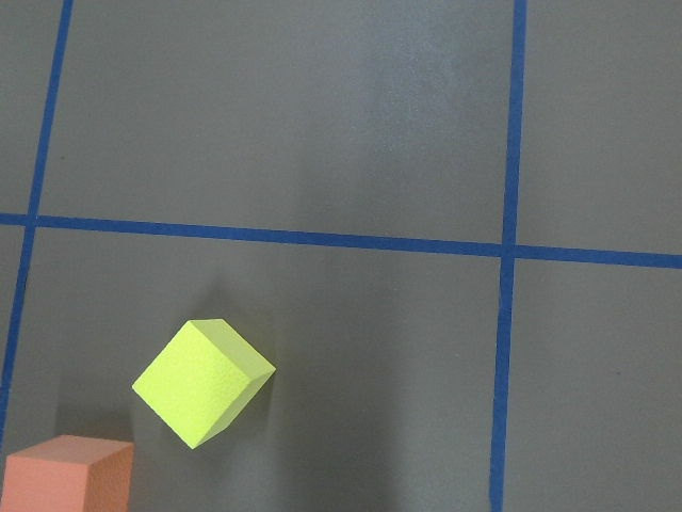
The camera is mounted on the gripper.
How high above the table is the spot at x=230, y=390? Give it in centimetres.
6.2 cm.
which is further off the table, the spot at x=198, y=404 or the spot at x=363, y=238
The spot at x=198, y=404.
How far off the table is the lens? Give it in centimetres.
38.4 cm.
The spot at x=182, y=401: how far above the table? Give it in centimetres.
6.2 cm.
